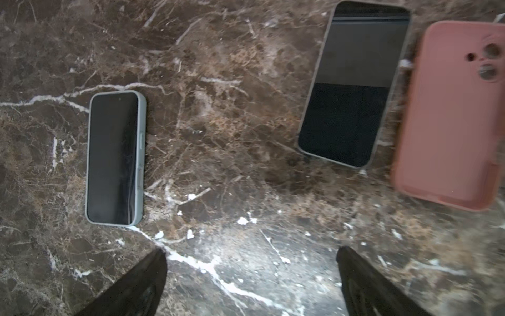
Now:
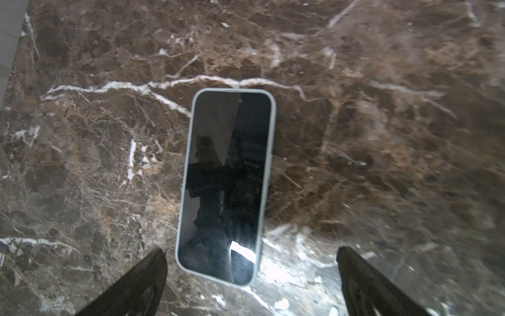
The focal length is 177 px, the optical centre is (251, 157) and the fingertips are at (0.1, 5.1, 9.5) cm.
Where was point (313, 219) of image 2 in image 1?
[174, 173]
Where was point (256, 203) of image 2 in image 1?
[134, 167]
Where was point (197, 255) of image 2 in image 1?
[99, 210]
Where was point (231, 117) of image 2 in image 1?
[116, 111]
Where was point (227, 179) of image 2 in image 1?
[116, 154]
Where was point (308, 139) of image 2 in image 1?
[168, 120]
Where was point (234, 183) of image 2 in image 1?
[125, 157]
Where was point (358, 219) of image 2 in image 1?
[200, 168]
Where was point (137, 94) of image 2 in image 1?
[55, 103]
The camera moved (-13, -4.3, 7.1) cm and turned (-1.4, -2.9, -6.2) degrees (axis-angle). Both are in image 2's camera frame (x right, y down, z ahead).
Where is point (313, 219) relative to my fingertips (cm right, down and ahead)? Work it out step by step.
Same point in image 1: (174, 173)
Lens distortion: small
Corrected for the turn = (174, 173) rotated by (1.4, 2.9, 6.2) degrees = (184, 161)
Parallax in x = 184 - 313 = -129 px
Pixels from centre = 184 - 251 = -67 px
Depth = (focal length * move right - pixels from centre * move ahead) / parallax = (177 * (-13) - (-67) * 7.1) / (-129) = (-2301 - (-475.7)) / (-129) = -1825.3 / (-129) = 14.1 cm
Right of the camera: about 5.0 cm
Down from the camera: about 4.6 cm
From the fingertips = (right, down, depth) - fingertips = (5.0, 4.6, 14.1) - (0.1, 5.1, 9.5) = (4.9, -0.5, 4.6) cm
Between the fingers? no
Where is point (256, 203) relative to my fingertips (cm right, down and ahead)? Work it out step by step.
Same point in image 1: (134, 167)
Lens distortion: small
Corrected for the turn = (134, 167) rotated by (1.4, 2.9, 6.2) degrees = (146, 151)
Parallax in x = 146 - 256 = -110 px
Pixels from centre = 146 - 251 = -105 px
Depth = (focal length * move right - pixels from centre * move ahead) / parallax = (177 * (-13) - (-105) * 7.1) / (-110) = (-2301 - (-745.5)) / (-110) = -1555.5 / (-110) = 14.1 cm
Right of the camera: about 0.4 cm
Down from the camera: about 3.5 cm
From the fingertips = (right, down, depth) - fingertips = (0.4, 3.5, 14.1) - (0.1, 5.1, 9.5) = (0.3, -1.6, 4.6) cm
Between the fingers? no
